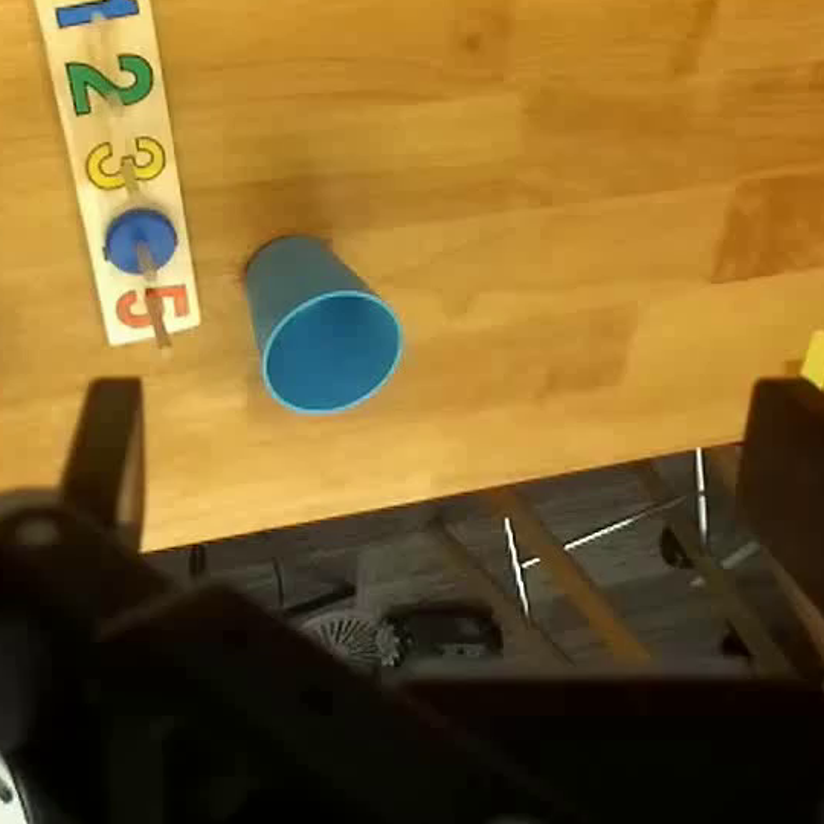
- Were this image turned on its side clockwise, would the blue cup be shown below or above the blue disc?
- Below
- If crop_x is updated from the blue disc's center x to the blue cup's center x, does the crop move toward the right or left?
- Right
- After mirroring the image top-to-bottom, which would appear higher, the blue cup or the blue disc?
- The blue cup
- When the wooden number board at (x=95, y=0) is dragged toward the photo's centre, which side of it trails, left or right?
- Left
- If you stood in front of the camera looking at it, would the wooden number board at (x=95, y=0) be on your left?
- No
- Suppose the image is a map with north at the bottom. Is the blue cup north of the blue disc?
- Yes
